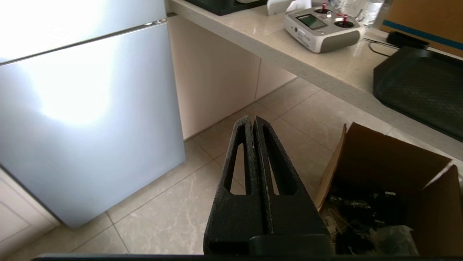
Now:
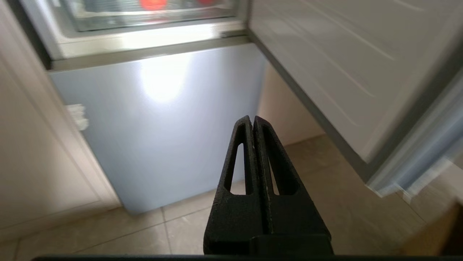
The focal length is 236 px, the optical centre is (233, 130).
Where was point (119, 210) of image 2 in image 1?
[58, 229]
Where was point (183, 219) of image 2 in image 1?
[132, 215]
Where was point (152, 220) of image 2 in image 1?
[99, 227]
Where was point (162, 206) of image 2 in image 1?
[106, 210]
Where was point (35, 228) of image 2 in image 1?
out of view
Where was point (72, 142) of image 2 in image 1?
out of view
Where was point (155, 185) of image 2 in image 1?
[91, 188]
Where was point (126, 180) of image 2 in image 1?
[57, 191]
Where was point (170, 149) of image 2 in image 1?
[97, 146]
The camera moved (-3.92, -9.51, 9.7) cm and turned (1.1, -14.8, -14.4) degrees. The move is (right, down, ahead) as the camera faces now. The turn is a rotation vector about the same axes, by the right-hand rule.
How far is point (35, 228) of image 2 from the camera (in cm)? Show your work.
In image 1: out of view, so can't triangulate
Estimated depth ≈ 107.2 cm
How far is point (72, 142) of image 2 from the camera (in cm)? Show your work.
In image 1: out of view, so can't triangulate
Estimated depth ≈ 83.0 cm
